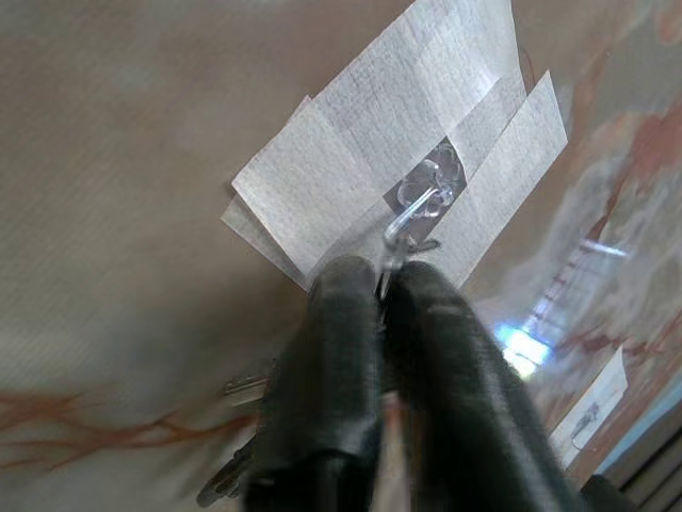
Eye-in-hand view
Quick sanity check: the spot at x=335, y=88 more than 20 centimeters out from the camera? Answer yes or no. no
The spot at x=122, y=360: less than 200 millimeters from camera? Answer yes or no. yes
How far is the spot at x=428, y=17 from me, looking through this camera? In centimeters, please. 10.2 centimeters
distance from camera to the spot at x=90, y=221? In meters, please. 0.080 meters
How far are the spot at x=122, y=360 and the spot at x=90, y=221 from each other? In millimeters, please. 33 millimeters
